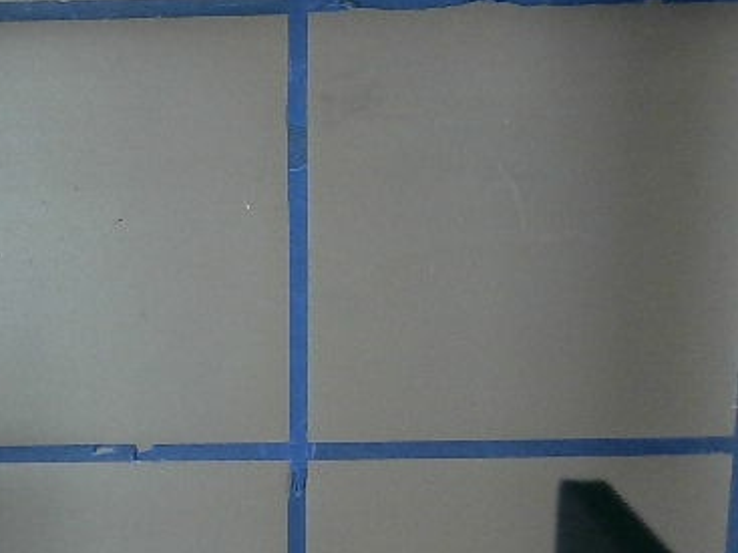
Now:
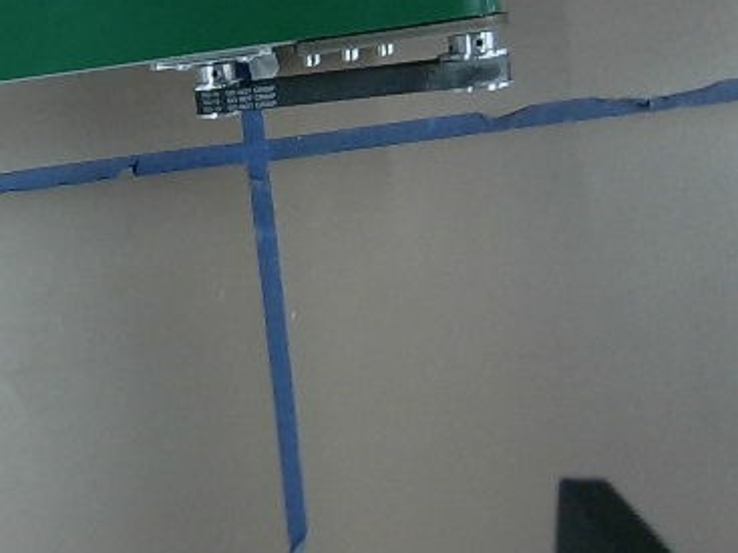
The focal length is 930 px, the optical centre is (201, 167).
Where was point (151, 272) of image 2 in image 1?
[659, 94]
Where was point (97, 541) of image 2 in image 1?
[562, 344]
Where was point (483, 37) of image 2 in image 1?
out of view
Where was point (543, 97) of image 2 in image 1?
out of view
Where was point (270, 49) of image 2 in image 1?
out of view
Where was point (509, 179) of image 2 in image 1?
out of view
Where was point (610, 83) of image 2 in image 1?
out of view
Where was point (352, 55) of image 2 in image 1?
out of view
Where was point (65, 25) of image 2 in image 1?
out of view
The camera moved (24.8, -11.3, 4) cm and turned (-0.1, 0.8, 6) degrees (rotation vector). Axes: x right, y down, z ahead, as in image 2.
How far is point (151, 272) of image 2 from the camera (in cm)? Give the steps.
In image 1: (659, 94)
Lens distortion: small
With the camera's turn undone = (659, 94) rotated by (0.1, -0.8, -6) degrees = (633, 46)
Disparity in x = 633 - 151 = 482 px
Pixels from centre = 633 - 201 = 432 px
Depth = (focal length * move right - pixels from centre * move ahead) / disparity = (930 * 24.8 - 432 * 4) / 482 = (23064 - 1728) / 482 = 21336 / 482 = 44.3 cm
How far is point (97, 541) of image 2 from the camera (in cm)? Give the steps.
In image 1: (562, 344)
Lens distortion: small
With the camera's turn undone = (562, 344) rotated by (0.1, -0.8, -6) degrees = (563, 304)
Disparity in x = 563 - 97 = 466 px
Pixels from centre = 563 - 201 = 362 px
Depth = (focal length * move right - pixels from centre * move ahead) / disparity = (930 * 24.8 - 362 * 4) / 466 = (23064 - 1448) / 466 = 21616 / 466 = 46.4 cm
